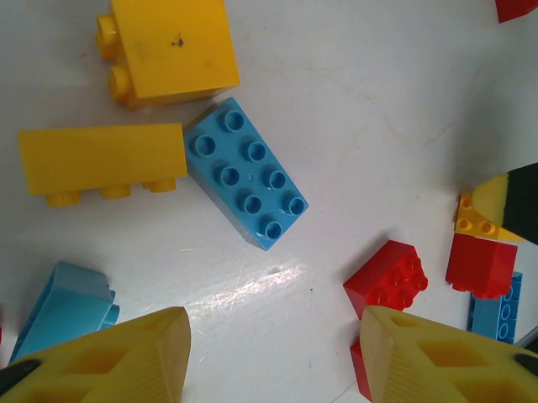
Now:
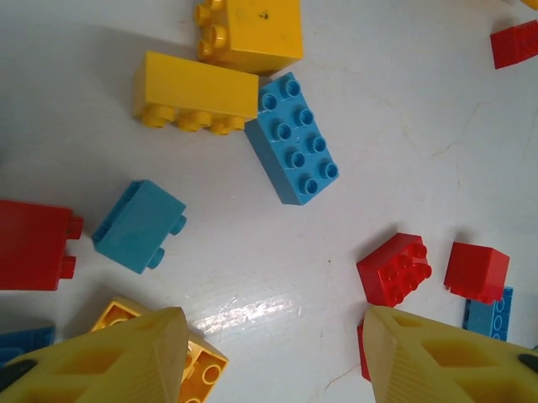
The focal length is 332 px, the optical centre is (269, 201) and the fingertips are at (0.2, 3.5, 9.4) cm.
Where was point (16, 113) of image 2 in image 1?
out of view
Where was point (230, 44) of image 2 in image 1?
[135, 91]
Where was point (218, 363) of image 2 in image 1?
out of view
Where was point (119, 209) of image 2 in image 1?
[43, 300]
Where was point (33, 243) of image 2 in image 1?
out of view
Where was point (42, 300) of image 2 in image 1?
out of view
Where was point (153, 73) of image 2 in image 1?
[32, 159]
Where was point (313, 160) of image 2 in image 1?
[273, 196]
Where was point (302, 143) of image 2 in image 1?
[257, 180]
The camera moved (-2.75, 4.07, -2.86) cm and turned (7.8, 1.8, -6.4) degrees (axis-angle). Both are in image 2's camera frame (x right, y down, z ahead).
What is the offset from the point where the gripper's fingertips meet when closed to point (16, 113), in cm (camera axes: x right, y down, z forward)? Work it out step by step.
In image 1: out of view, so can't triangulate
Depth by eye ≈ 12.8 cm
Right of the camera = (x - centre x) · depth / focal length = (16 - 269) · 12.8 / 332 = -9.8 cm
Down from the camera = (y - centre y) · depth / focal length = (113 - 201) · 12.8 / 332 = -3.4 cm
Offset = (right, down, depth) - fingertips = (-9.8, -3.4, 12.8) - (0.2, 3.5, 9.4) = (-10.0, -6.9, 3.4) cm
Between the fingers? no
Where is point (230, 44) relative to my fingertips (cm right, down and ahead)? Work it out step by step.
In image 1: (135, 91)
Lens distortion: small
Corrected for the turn = (135, 91) rotated by (-7.8, -1.8, 6.4) degrees = (138, 124)
Disparity in x = 138 - 230 = -92 px
Pixels from centre = 138 - 269 = -131 px
Depth = (focal length · move right - pixels from centre · move ahead) / disparity = (332 · (-2.75) - (-131) · (-2.86)) / (-92) = (-913 - 374.66) / (-92) = -1287.66 / (-92) = 14.0 cm
Right of the camera = (x - centre x) · depth / focal length = (230 - 269) · 14.0 / 332 = -1.6 cm
Down from the camera = (y - centre y) · depth / focal length = (44 - 201) · 14.0 / 332 = -6.6 cm
Offset = (right, down, depth) - fingertips = (-1.6, -6.6, 14.0) - (0.2, 3.5, 9.4) = (-1.8, -10.1, 4.6) cm
Between the fingers? no
